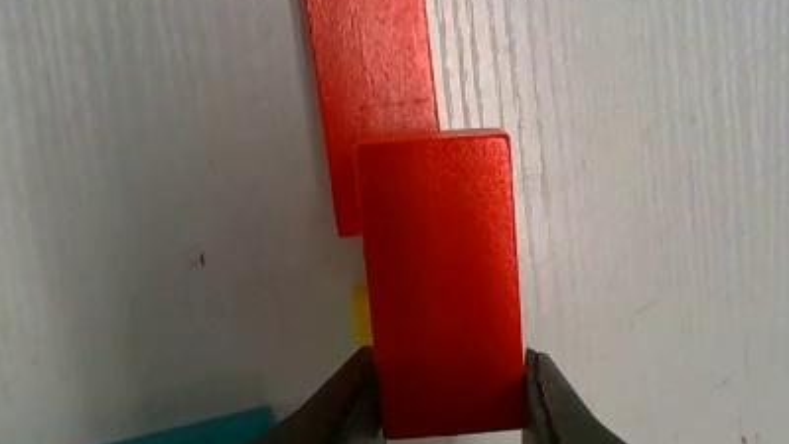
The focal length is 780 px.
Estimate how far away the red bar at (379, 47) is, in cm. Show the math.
Real size ≈ 2.4 cm
Opposite edges: (313, 56), (429, 42)
Size in pixels = √((429 − 313)² + (56 − 42)²) = 117 px
Distance = focal length × real size ÷ size in pixels = 780 × 2.4 ÷ 117 = 16.0 cm
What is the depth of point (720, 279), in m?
0.21
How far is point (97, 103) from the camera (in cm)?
17.7
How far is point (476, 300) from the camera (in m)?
0.13
